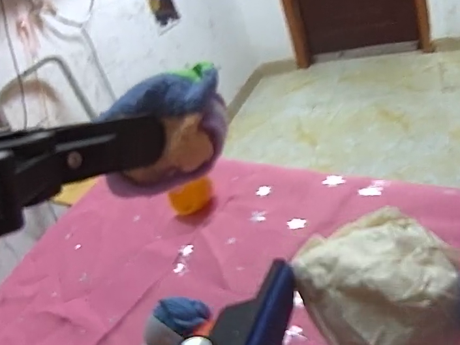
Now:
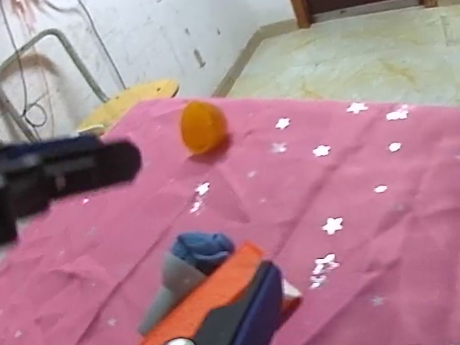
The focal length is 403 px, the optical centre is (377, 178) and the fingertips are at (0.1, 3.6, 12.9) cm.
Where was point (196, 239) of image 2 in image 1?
[176, 305]
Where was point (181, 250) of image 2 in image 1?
[162, 314]
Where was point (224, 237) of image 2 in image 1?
[201, 305]
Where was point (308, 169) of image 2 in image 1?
[284, 241]
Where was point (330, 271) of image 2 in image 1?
[297, 343]
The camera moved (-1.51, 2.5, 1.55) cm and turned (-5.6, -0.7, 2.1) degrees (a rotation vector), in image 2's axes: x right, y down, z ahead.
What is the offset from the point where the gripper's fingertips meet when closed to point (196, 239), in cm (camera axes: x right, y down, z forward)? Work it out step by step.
Same point in image 1: (176, 305)
Lens distortion: too large to triangulate
Depth by eye ≈ 19.4 cm
Right of the camera ≈ -9.5 cm
Down from the camera ≈ 3.2 cm
Offset = (right, down, depth) - fingertips = (-9.5, 3.2, 19.4) - (0.1, 3.6, 12.9) = (-9.6, -0.4, 6.5) cm
Would closing now pinch that exact spot? no
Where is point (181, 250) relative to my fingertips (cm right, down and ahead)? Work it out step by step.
Same point in image 1: (162, 314)
Lens distortion: too large to triangulate
Depth by eye ≈ 19.2 cm
Right of the camera ≈ -10.4 cm
Down from the camera ≈ 3.8 cm
Offset = (right, down, depth) - fingertips = (-10.4, 3.8, 19.2) - (0.1, 3.6, 12.9) = (-10.5, 0.2, 6.3) cm
Would closing now pinch that exact spot? no
